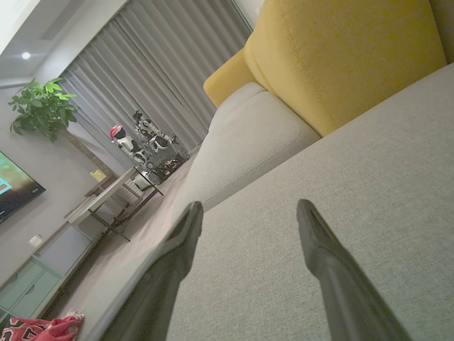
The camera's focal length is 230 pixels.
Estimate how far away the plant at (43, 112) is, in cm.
294.1
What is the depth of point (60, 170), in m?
3.02
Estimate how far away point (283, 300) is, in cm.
23.1
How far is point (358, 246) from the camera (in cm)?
22.4
